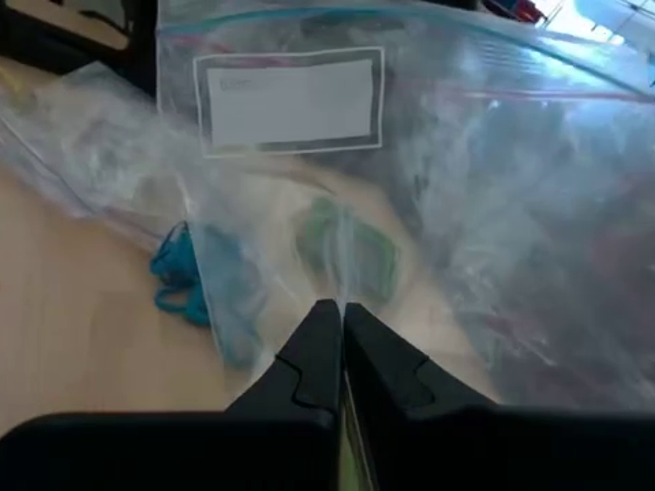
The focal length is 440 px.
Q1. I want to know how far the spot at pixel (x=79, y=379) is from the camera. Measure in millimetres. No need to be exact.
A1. 245 mm

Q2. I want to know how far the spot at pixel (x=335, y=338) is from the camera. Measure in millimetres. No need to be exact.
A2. 82 mm

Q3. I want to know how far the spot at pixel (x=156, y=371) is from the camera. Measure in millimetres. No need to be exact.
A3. 276 mm

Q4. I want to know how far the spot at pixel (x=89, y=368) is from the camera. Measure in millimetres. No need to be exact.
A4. 253 mm

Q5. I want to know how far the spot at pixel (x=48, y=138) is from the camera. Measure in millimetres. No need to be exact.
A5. 366 mm

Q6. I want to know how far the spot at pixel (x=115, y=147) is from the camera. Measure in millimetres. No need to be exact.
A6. 402 mm

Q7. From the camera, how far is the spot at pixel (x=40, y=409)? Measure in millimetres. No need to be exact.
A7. 223 mm

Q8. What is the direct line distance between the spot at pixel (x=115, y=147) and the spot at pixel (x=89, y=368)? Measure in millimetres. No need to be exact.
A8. 229 mm

